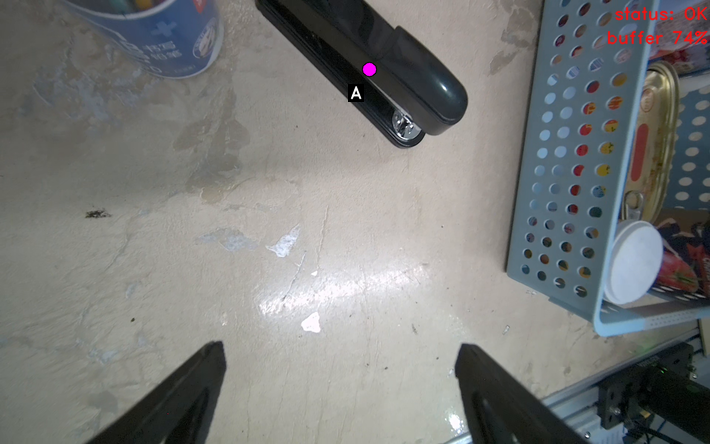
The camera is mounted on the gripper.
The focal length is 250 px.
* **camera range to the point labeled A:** 15.6 centimeters
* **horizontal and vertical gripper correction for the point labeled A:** right: 1.6 centimeters, up: 9.4 centimeters
